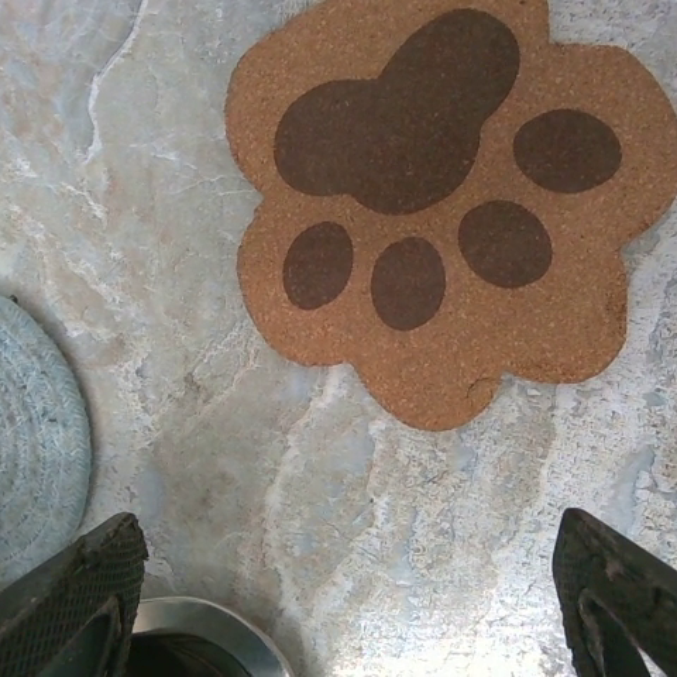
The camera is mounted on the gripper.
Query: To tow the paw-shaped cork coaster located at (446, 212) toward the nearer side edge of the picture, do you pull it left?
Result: no
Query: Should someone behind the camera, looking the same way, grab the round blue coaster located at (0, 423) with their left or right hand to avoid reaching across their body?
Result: left
